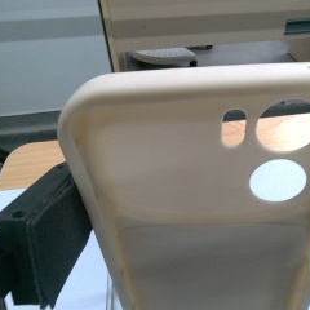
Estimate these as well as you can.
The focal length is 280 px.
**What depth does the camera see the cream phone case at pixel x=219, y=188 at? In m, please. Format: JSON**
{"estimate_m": 0.083}

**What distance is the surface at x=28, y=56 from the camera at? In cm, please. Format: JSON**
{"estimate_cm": 121.7}

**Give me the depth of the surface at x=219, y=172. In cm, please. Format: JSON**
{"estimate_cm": 8.0}

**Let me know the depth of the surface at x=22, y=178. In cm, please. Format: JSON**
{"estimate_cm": 32.1}

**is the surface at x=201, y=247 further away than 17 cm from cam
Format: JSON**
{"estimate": false}

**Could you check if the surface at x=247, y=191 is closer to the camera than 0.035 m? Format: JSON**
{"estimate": false}

